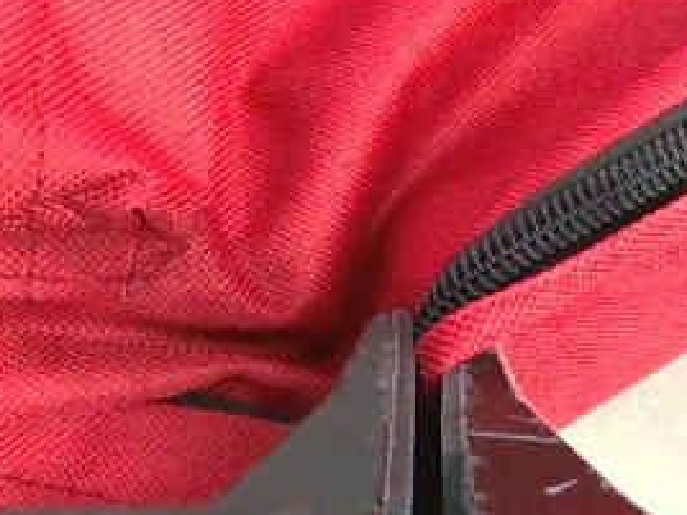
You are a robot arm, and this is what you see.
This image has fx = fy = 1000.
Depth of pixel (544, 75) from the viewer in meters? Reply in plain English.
Pixel (544, 75) sits about 0.161 metres away.

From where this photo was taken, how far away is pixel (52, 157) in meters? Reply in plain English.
Estimated at 0.136 metres.

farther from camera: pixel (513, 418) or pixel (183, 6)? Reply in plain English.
Pixel (183, 6) is more distant.

